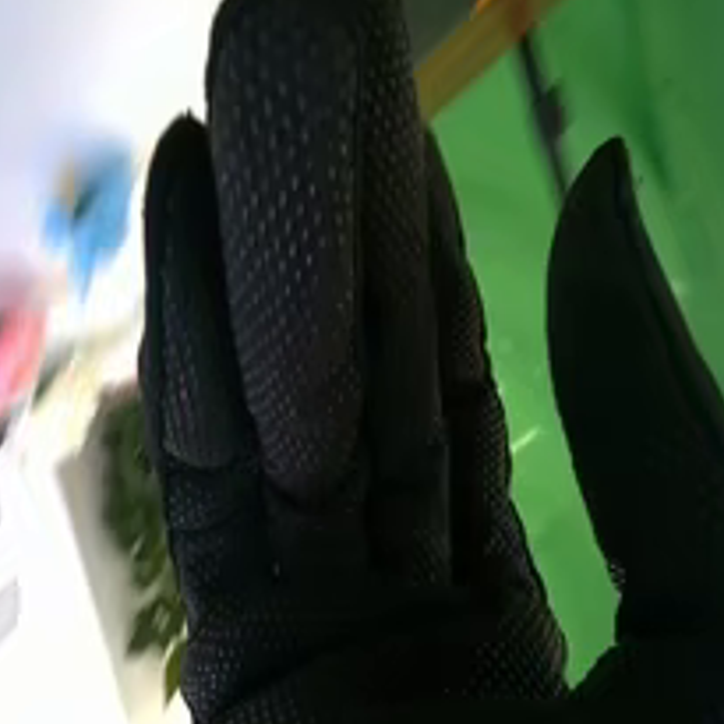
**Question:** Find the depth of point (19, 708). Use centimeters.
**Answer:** It's roughly 250.7 cm from the lens.

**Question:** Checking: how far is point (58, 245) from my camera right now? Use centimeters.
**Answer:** I'd estimate 19.6 cm.

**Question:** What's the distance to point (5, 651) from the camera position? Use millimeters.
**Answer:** I'd estimate 2500 mm.

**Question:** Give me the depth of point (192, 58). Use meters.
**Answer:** About 0.180 m.

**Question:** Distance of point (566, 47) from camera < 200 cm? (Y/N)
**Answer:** Y

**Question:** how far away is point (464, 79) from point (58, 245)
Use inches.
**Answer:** Somewhere around 13.9 in.

